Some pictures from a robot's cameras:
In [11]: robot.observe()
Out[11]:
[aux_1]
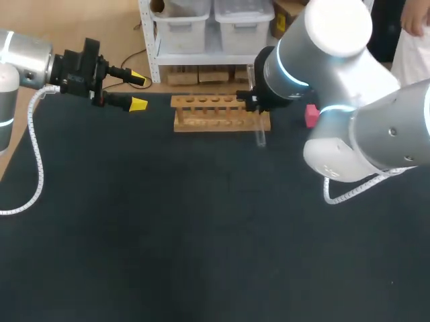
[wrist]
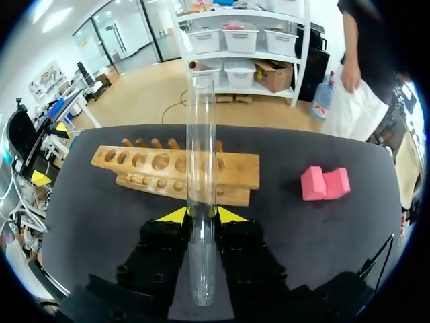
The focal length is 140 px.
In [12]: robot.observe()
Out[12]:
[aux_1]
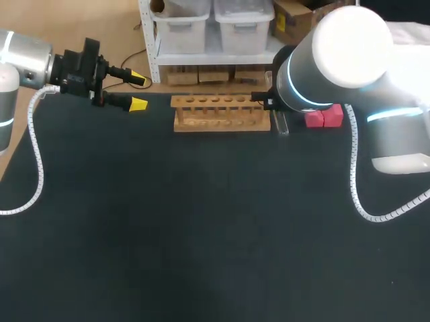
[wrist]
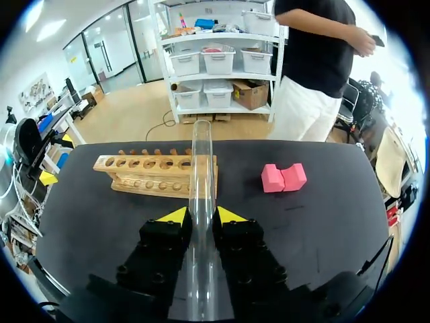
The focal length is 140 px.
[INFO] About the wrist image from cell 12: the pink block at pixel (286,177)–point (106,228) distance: 38.6cm.
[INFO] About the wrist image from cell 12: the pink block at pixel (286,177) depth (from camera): 24.6cm.
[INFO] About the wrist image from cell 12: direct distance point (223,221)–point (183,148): 27.6cm.
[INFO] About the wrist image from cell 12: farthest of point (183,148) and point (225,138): Point (225,138).
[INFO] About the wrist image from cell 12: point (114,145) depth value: 37.6cm.
